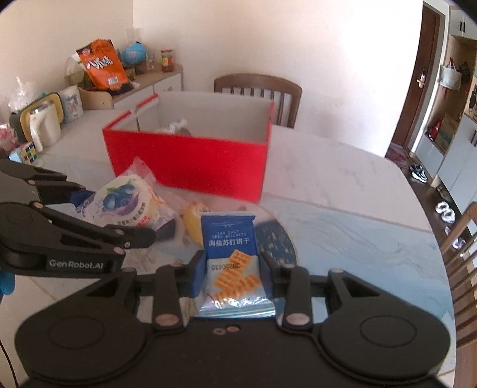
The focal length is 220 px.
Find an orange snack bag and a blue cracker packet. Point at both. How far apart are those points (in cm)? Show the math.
Orange snack bag: pixel (101, 62), depth ≈ 58.7 cm
Blue cracker packet: pixel (227, 232), depth ≈ 15.7 cm
Difference across the image ≈ 72.8 cm
Depth difference = 58.7 - 15.7 = 43.0 cm
Distance = √(difference across the image² + depth difference²) = √(72.8² + 43.0²) = 84.6 cm
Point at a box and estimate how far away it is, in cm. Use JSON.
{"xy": [222, 159], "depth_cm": 30.8}
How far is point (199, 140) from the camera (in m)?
0.29
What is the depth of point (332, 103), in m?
1.02
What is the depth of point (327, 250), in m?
0.29
